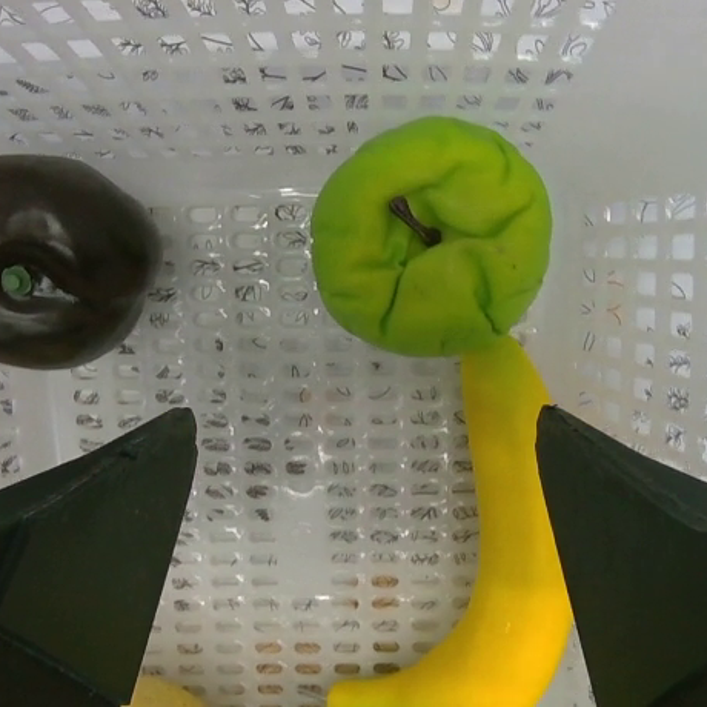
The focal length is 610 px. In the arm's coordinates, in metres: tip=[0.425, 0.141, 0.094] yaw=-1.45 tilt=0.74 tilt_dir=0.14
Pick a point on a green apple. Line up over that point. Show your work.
Green apple: at (434, 219)
Where the gripper would land: (371, 369)
Error right in the image ≈ 0.017 m
Error up in the image ≈ 0.050 m
Image right, in the arm's axes = (cos(yaw), sin(yaw)) = (cos(-1.45), sin(-1.45)) = (0.121, -0.993)
Image up, in the arm's axes = (-sin(yaw), cos(yaw)) = (0.993, 0.121)
Move = error right × image right + error up × image up = 0.017 × (0.121, -0.993) + 0.050 × (0.993, 0.121) = (0.052, -0.011) m
New position = tip + move = (0.425, 0.141) + (0.052, -0.011) = (0.477, 0.130) m
Distance to move = √(0.052² + (-0.011)²) = 0.053 m
Lined up already (within 0.02 m)? 0.053 ≥ 0.02, so no
